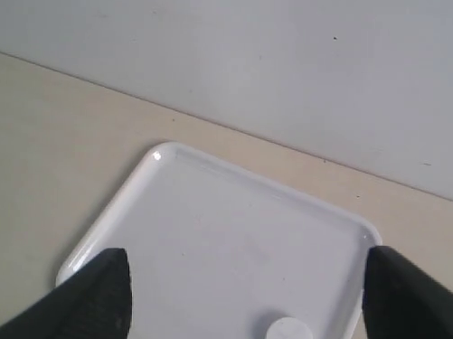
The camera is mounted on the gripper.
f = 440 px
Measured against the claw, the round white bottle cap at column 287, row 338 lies right.
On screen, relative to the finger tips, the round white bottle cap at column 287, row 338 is lower.
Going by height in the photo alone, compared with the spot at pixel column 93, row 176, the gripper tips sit lower.
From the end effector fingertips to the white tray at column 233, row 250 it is 31 centimeters.
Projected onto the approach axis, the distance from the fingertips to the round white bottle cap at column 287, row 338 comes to 20 centimeters.
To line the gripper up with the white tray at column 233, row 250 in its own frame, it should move 1 centimeter left and 16 centimeters down.
